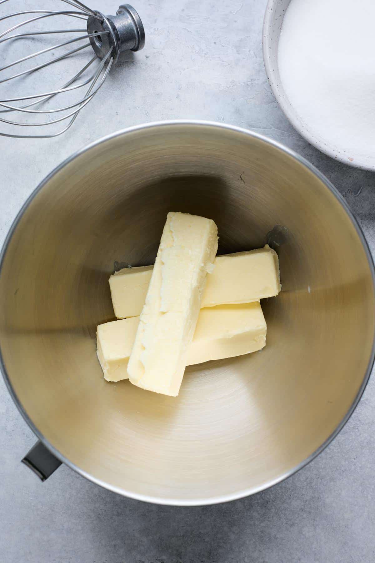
Tell me the distance between the camera and the stick of butter at 173,303. (Unit: cm)
39.8 centimetres
How far does the metal collar of whisk at 116,32 sit from the stick of butter at 173,303 (cm)?
19.0 centimetres
What's the depth to the point at 135,343 (cm)?
40.1 centimetres
What's the distance from my viewpoint to the metal collar of whisk (cm)?
42.3 centimetres
depth from camera for the point at 300,390
(Unit: cm)
39.8 centimetres
between the point at 37,205 and the point at 229,94 which is further from camera
the point at 229,94
